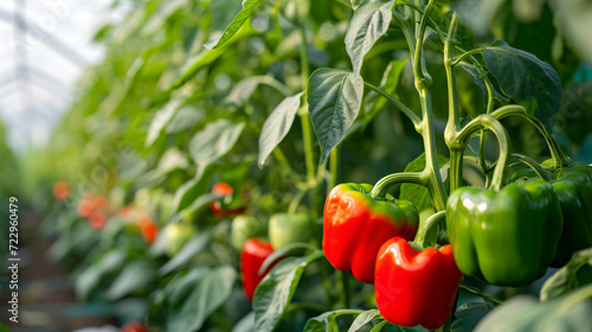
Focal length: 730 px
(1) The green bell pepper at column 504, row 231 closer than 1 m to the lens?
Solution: Yep.
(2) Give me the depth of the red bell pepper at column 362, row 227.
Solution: 0.590 m.
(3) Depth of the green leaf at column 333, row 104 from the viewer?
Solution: 0.616 m.
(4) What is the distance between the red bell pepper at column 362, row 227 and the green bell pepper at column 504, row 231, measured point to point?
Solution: 0.122 m.
